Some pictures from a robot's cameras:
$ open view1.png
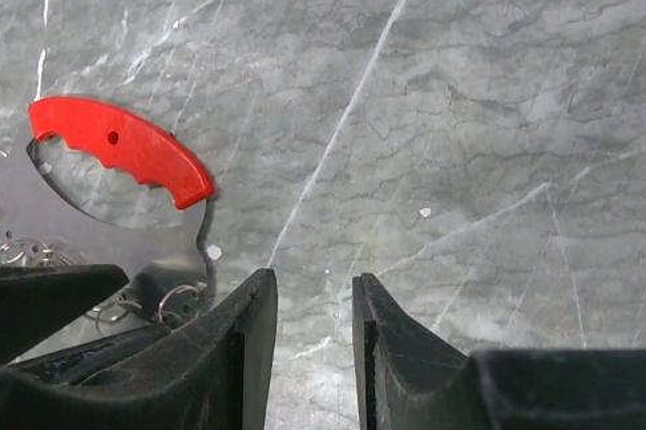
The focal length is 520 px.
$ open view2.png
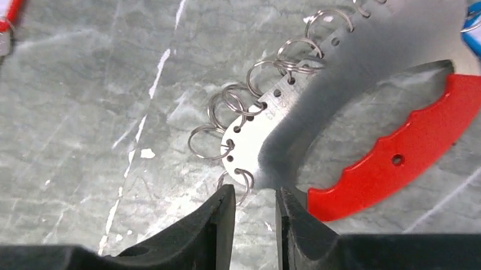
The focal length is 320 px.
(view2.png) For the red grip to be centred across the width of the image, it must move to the left.
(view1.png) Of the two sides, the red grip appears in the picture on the left.
